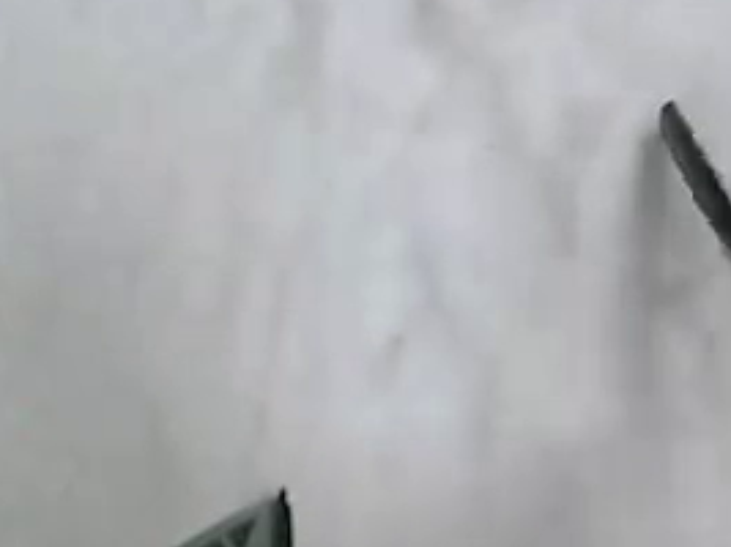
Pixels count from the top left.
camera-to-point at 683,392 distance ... 5.8 in
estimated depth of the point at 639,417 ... 5.8 in
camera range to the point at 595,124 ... 6.3 in
